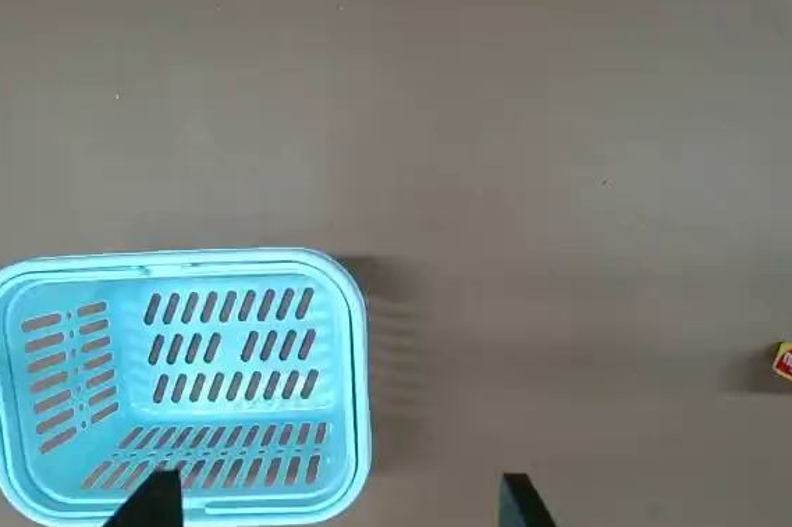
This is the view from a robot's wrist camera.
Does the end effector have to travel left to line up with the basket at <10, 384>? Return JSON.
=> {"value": true}
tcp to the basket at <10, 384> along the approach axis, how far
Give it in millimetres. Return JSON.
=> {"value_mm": 293}
